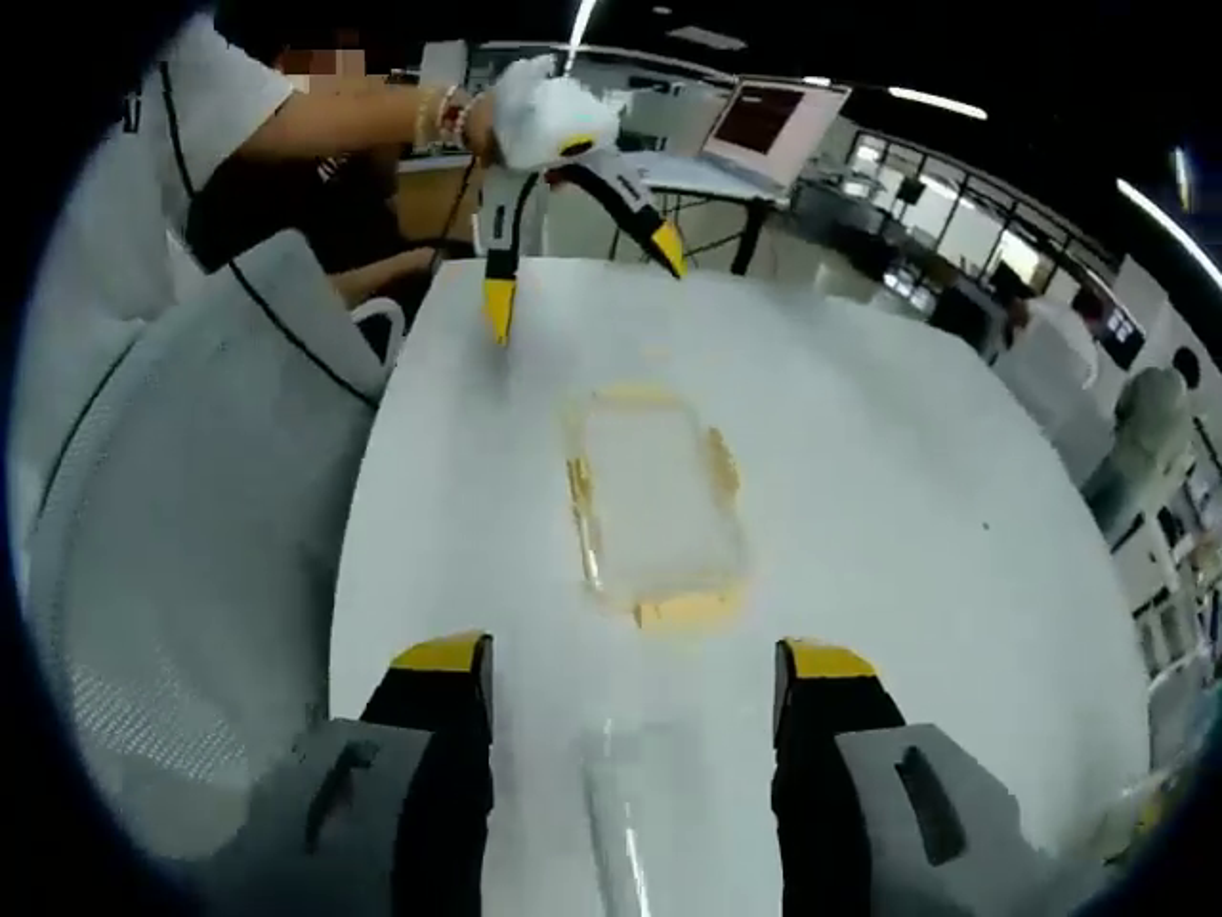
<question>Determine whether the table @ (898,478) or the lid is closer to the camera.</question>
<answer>the lid</answer>
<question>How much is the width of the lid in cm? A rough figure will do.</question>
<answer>12 cm</answer>
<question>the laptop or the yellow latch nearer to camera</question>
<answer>the yellow latch</answer>
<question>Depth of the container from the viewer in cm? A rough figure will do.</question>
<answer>15 cm</answer>
